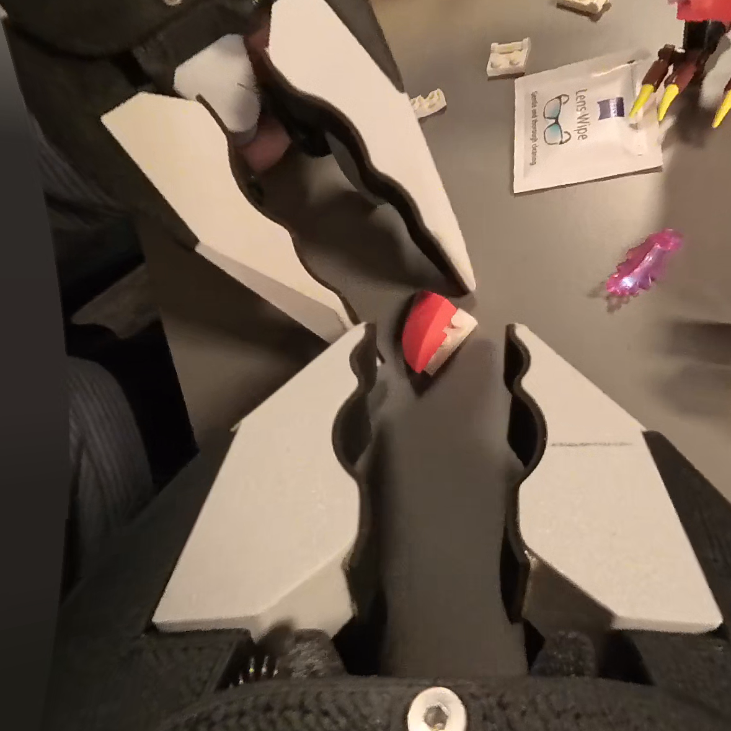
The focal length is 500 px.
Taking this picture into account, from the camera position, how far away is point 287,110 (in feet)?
0.589

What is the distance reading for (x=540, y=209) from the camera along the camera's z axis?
170mm

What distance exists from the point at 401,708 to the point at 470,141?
0.648 feet

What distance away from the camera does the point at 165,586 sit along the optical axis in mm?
72

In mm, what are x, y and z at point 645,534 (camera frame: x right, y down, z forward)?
(42, 25, 68)

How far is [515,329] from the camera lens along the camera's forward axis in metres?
0.123

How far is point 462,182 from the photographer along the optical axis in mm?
191

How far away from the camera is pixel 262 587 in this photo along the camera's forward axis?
69 mm

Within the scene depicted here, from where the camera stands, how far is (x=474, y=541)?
13.9 cm

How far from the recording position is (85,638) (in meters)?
0.067

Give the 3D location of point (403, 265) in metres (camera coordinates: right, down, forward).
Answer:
(0.016, -0.038, 0.189)

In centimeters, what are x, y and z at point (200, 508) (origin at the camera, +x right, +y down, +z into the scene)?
(-2.5, 2.2, 8.3)

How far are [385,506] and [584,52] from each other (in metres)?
0.189

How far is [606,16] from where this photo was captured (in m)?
0.189
